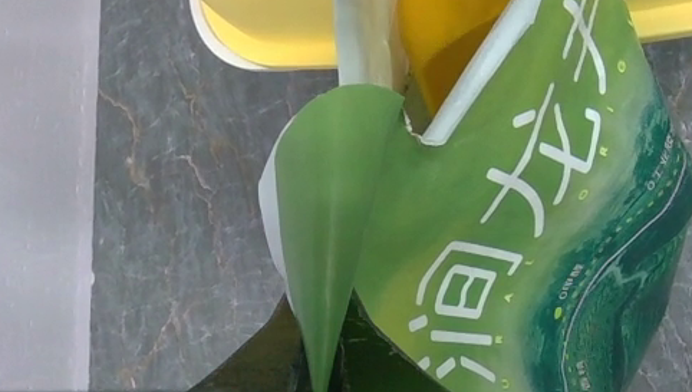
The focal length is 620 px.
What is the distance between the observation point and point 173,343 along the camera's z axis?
0.49 meters

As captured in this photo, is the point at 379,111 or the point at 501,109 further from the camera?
the point at 501,109

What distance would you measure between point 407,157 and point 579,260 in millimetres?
104

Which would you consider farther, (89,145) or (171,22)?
(89,145)

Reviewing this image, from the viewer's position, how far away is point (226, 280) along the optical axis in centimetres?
46.6

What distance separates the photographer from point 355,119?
0.359 ft

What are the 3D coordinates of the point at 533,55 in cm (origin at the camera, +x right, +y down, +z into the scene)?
(4.6, -3.5, 15.6)

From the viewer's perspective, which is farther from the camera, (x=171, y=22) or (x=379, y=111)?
(x=171, y=22)

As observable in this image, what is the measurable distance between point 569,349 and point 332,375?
16.2 centimetres

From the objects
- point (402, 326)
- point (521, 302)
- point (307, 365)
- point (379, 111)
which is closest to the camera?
point (307, 365)

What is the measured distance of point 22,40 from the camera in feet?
1.64

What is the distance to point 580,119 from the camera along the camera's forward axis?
0.18m

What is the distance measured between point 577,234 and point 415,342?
0.249ft

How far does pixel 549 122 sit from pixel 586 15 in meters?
0.03

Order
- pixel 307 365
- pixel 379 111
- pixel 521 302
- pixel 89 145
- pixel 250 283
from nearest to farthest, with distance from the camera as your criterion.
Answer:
1. pixel 307 365
2. pixel 379 111
3. pixel 521 302
4. pixel 250 283
5. pixel 89 145

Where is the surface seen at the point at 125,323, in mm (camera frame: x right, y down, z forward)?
(-185, 107, 513)

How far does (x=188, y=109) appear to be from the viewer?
1.614 feet

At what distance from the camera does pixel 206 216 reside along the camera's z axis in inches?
18.83

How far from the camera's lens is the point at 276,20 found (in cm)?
31.2

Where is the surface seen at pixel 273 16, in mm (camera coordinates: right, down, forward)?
(-36, -89, 307)

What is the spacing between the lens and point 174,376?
486 mm

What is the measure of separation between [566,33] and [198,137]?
1.199 ft

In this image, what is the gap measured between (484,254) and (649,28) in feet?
0.50
